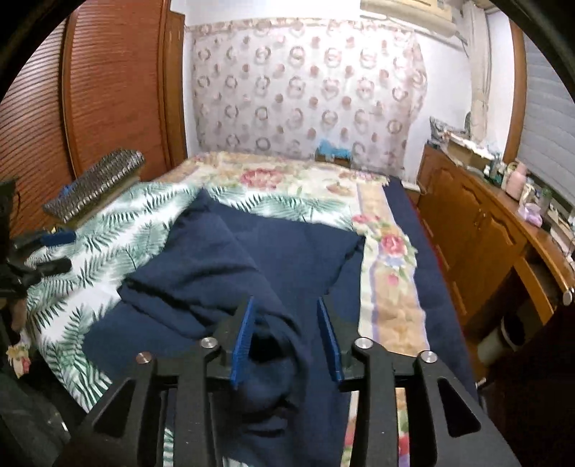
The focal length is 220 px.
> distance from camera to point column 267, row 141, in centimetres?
It's roughly 199.3 centimetres from the lens.
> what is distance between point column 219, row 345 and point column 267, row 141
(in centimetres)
About 218.7 centimetres apart.
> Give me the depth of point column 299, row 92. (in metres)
I'd say 1.657 metres.
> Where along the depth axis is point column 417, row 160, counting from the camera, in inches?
70.3 inches.
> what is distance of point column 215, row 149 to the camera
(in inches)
Maybe 84.0 inches.
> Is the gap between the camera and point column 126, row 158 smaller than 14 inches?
No.
